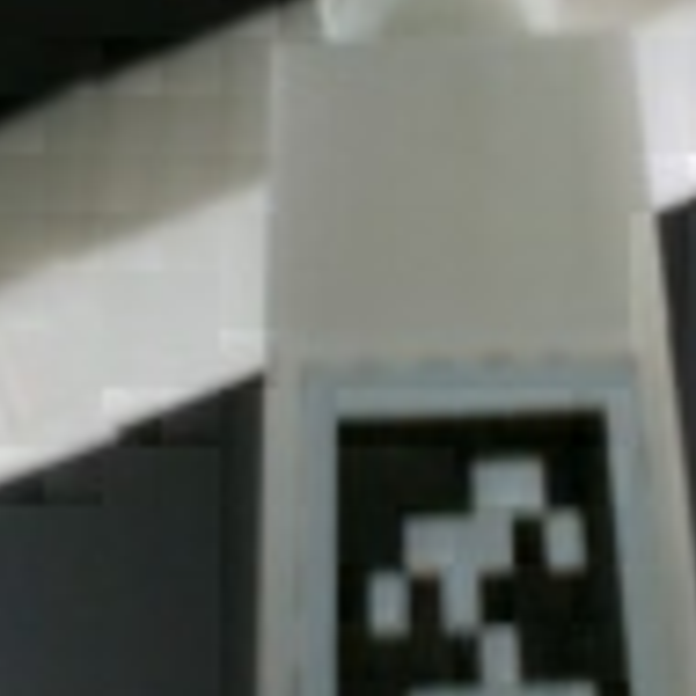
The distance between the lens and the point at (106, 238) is 18 centimeters.
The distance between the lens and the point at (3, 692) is 26 centimeters.
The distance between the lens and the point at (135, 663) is 26 centimeters.
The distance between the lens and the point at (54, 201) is 19 centimeters.
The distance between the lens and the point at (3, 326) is 19 centimeters.
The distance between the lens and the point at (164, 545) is 24 centimeters.
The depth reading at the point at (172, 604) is 25 centimeters.
